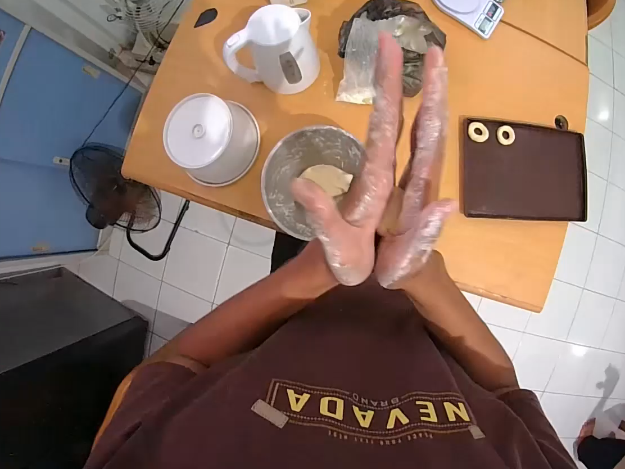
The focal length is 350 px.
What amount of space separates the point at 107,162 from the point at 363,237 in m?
1.361

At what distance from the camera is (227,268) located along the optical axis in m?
1.530

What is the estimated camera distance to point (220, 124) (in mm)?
672

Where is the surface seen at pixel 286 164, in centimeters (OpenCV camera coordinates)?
(-5.9, -15.4, 75.3)

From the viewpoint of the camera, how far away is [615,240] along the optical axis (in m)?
1.329

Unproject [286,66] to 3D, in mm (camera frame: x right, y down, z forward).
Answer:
(-55, -341, 643)

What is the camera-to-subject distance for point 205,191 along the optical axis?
0.808m

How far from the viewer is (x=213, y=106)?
659mm

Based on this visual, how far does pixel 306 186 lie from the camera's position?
0.184 meters

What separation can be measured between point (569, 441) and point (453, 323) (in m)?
2.115

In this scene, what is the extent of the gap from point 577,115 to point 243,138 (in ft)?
2.920

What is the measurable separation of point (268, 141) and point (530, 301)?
768 millimetres

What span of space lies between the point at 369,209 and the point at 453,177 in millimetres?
608

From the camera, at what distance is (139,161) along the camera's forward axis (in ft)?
2.741

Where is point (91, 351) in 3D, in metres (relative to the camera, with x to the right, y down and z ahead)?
(-1.409, 0.754, 1.787)

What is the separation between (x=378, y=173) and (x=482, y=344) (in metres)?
0.258

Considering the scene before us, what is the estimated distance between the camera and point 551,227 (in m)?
0.705

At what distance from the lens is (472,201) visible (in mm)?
737
